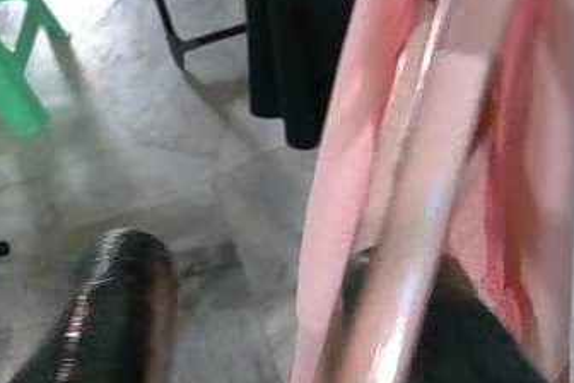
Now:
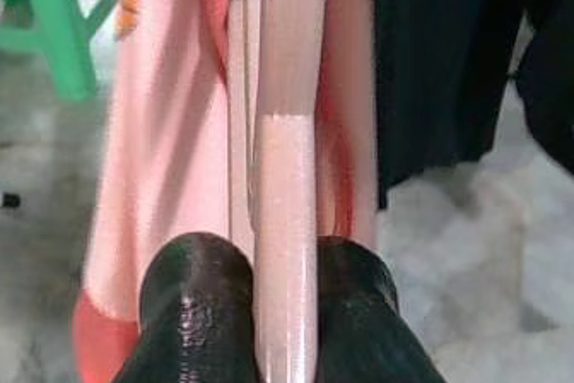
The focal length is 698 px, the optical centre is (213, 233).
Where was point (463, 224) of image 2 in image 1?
hidden
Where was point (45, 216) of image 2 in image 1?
[37, 253]
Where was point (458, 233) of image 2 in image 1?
hidden
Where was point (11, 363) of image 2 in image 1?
out of view
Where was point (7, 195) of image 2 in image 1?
out of view
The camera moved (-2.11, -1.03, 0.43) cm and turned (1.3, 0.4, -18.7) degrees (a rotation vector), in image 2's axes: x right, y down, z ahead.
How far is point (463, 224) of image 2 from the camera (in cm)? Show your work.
In image 1: hidden, so can't triangulate
Depth by eye ≈ 112.9 cm
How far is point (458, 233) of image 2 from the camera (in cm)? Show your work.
In image 1: hidden, so can't triangulate
Depth by eye ≈ 111.6 cm
